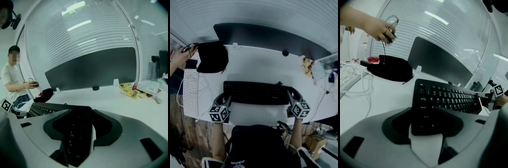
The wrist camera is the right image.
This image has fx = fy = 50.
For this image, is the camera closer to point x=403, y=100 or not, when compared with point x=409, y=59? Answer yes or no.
Yes
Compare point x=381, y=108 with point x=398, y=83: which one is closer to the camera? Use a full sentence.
In this photo, of point x=381, y=108 and point x=398, y=83, the one closer to the camera is point x=381, y=108.
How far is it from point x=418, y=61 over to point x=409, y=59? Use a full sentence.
The vector from point x=418, y=61 to point x=409, y=59 has a length of 6.9 cm.
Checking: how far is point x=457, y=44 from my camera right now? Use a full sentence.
Measured from the camera, point x=457, y=44 is 32.8 cm away.
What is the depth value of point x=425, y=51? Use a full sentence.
Along the camera's viewing axis, point x=425, y=51 is 31.7 cm out.
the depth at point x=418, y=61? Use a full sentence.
Seen from the camera, point x=418, y=61 lies at a depth of 35.0 cm.
